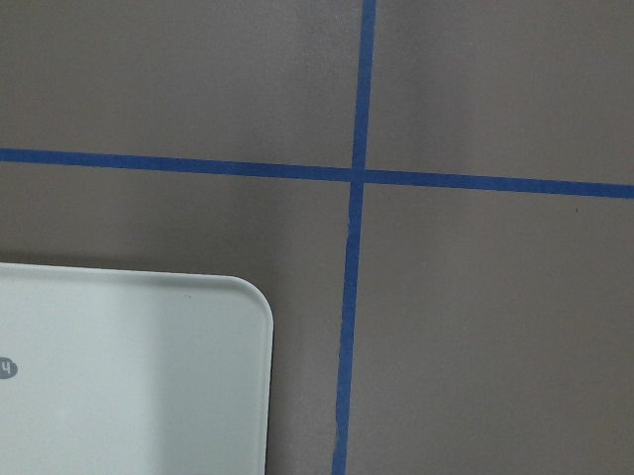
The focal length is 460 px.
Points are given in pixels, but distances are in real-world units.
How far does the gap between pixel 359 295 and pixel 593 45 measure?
25.6 centimetres

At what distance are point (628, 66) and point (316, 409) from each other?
1.133 feet

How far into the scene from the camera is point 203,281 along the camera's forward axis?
33.7 cm

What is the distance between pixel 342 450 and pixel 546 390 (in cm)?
15.8

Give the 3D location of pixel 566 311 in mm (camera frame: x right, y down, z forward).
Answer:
(184, 56, 338)

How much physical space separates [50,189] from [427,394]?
32.2 centimetres

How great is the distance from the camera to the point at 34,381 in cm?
34.0

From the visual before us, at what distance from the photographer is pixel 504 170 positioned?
0.340 meters

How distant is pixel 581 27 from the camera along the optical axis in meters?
0.339

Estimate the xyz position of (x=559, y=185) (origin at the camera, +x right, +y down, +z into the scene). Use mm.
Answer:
(180, -37, 339)

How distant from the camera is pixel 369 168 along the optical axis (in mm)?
341

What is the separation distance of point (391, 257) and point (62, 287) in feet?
0.808

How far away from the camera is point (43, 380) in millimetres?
340

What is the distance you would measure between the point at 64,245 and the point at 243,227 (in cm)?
13.6

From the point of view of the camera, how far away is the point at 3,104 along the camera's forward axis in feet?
1.134

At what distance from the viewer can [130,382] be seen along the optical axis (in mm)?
339

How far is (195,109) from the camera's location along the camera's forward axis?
0.344 metres

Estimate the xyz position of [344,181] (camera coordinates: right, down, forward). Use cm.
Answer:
(2.0, -4.1, 34.2)
